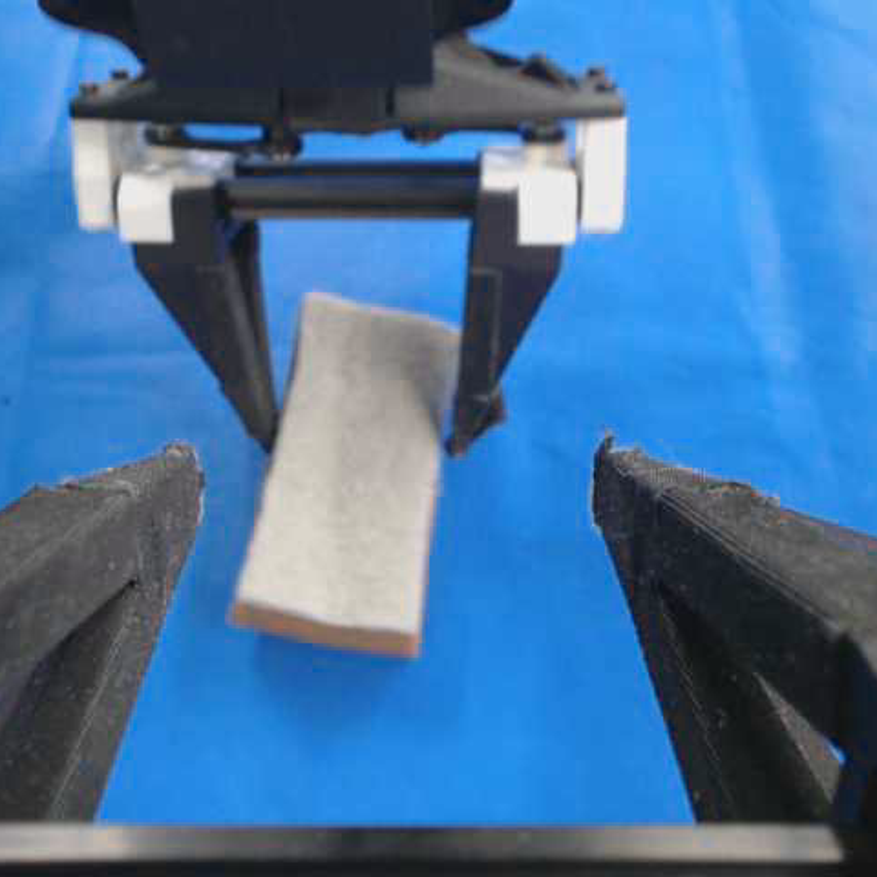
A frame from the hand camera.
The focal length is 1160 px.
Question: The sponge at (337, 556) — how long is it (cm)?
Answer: Probably 10.9cm.

